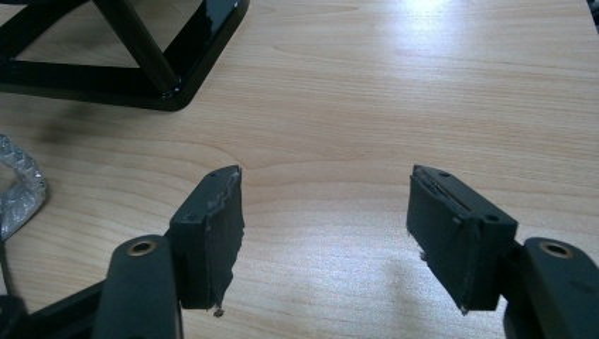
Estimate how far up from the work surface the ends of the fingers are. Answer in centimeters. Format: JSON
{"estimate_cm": 5.0}
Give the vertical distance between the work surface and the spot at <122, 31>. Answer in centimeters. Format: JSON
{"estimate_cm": 5.8}
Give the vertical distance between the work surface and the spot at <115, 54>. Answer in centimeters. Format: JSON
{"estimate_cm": 0.0}
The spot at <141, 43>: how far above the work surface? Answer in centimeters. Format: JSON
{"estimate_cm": 4.8}
